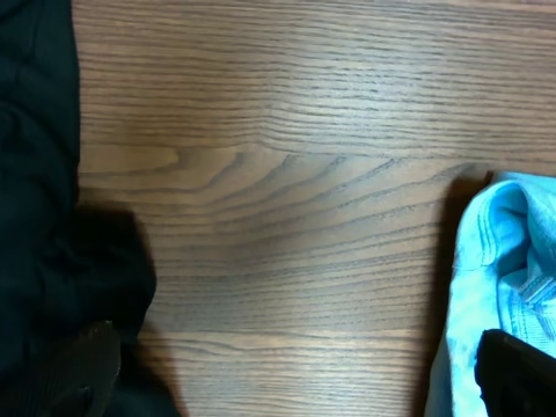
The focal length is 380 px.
Q: Quick one: depth of the point at column 49, row 133? Use cm.
A: 21.7 cm or so.
Q: Based on this photo, what's the distance between the point at column 77, row 260 and the point at column 189, row 202? Use cm.
A: It comes to 6.9 cm.
Q: Depth to the point at column 311, row 51, please. Use cm.
A: Estimated at 21.9 cm.
Q: What's the camera depth reading for the point at column 77, row 260? Use cm.
A: The point at column 77, row 260 sits about 21.2 cm away.
Q: What's the camera depth reading for the point at column 28, row 227? Use cm.
A: It's 21.4 cm away.
Q: Any idea how far the point at column 394, row 46 is from the point at column 390, row 151? Use cm.
A: Just about 6.1 cm.
Q: Tell me the distance from the viewpoint to the point at column 394, row 46. Use cm.
A: Approximately 21.9 cm.
